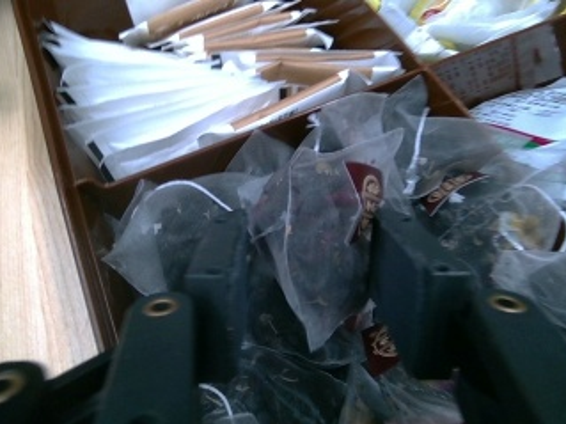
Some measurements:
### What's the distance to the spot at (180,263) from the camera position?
Around 10.6cm

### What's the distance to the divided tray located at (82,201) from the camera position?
Around 10.7cm

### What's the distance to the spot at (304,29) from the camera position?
Around 16.4cm

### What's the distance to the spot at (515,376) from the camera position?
Around 5.1cm

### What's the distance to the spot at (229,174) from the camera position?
Around 12.4cm

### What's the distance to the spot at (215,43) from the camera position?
Around 16.1cm

